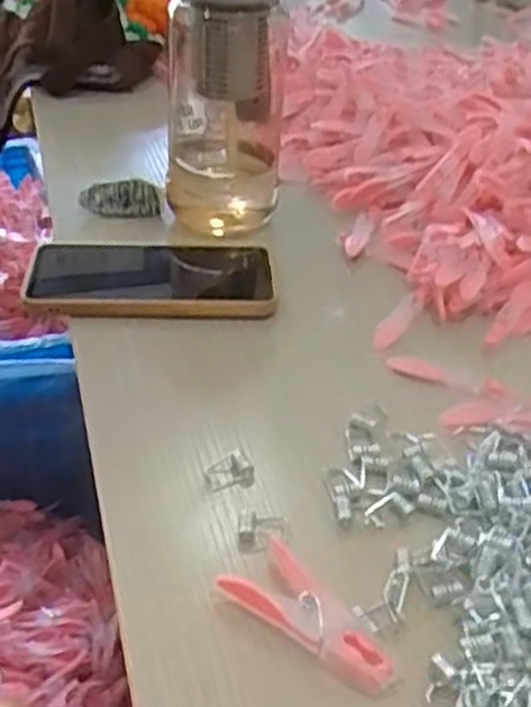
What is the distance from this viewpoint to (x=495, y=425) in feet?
1.48

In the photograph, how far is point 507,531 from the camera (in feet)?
1.28

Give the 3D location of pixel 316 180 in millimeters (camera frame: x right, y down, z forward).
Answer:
(40, -137, 685)

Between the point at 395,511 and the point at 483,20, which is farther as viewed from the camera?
the point at 483,20

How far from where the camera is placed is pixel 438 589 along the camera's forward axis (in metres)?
0.37

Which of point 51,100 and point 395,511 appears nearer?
point 395,511

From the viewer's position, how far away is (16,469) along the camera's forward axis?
1079mm

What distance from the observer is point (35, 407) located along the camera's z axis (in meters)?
1.04

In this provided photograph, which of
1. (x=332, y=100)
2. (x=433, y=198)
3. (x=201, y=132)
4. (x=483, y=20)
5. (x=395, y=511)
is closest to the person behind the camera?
(x=395, y=511)

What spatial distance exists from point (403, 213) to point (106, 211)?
8.55 inches

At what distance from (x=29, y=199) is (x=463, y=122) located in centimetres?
86.0

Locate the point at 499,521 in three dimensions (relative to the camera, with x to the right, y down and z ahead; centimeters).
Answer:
(10.6, 7.6, 39.5)

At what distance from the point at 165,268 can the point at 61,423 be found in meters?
0.48

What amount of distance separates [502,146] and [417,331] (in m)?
0.20

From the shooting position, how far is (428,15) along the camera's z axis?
108.5cm

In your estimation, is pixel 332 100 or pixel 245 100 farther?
pixel 332 100

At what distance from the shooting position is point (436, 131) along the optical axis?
26.79 inches

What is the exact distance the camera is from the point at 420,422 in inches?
18.05

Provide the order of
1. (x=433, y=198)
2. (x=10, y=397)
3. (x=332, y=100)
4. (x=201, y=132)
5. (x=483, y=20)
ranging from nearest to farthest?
1. (x=201, y=132)
2. (x=433, y=198)
3. (x=332, y=100)
4. (x=10, y=397)
5. (x=483, y=20)

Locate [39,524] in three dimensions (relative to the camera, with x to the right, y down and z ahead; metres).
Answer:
(-0.287, 0.217, 1.079)

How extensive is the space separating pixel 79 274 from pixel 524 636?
15.49 inches

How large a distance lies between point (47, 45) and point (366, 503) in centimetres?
58.3

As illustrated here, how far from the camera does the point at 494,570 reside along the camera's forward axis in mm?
370
